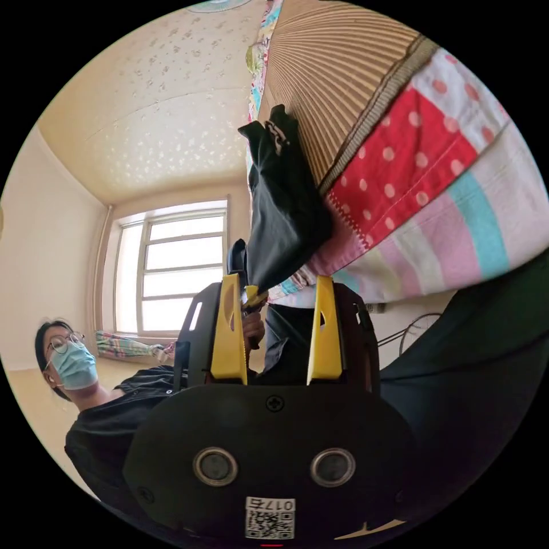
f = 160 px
point column 163, row 359 depth: 1.61 meters
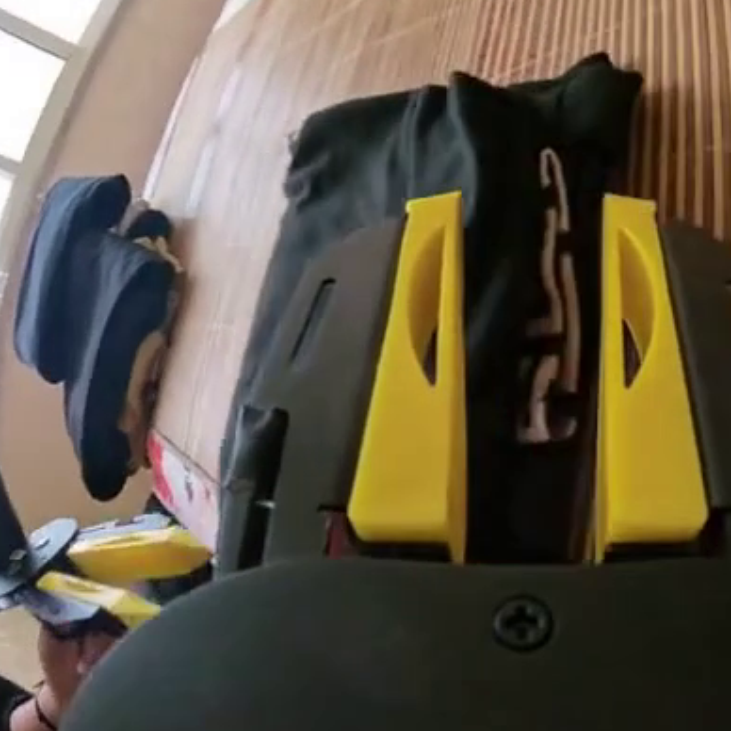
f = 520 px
point column 673, row 136 depth: 0.20 meters
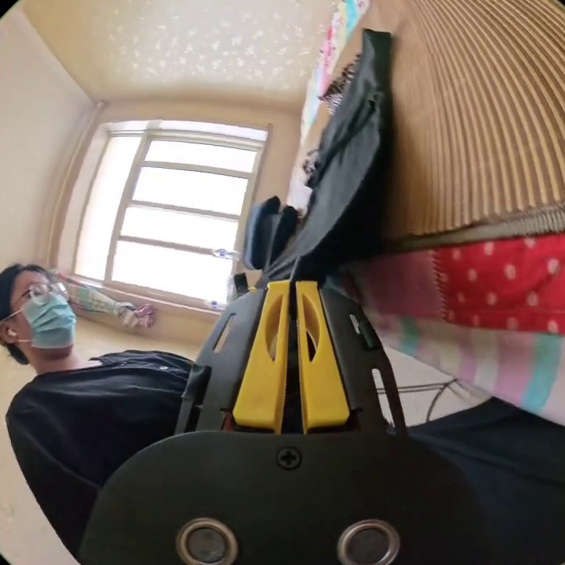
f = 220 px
point column 303, row 91 depth: 1.68 meters
